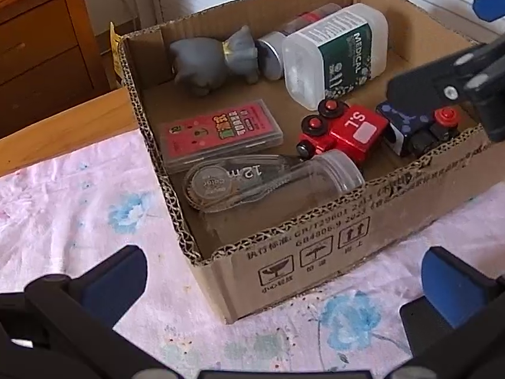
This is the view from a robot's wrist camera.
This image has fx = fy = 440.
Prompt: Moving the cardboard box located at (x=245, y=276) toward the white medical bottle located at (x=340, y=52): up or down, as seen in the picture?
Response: up

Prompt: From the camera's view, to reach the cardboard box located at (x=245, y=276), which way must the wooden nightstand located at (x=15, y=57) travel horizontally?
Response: right

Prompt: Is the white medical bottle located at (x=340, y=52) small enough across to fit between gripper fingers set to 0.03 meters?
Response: nope

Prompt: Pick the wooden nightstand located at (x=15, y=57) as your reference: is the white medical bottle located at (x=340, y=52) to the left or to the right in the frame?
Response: right

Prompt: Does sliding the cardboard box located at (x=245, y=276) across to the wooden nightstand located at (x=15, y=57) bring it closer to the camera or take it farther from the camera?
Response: farther

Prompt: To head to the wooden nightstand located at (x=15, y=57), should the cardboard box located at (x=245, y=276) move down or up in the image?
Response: up

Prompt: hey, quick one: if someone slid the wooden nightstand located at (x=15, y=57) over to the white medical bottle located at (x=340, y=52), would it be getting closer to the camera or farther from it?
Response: closer

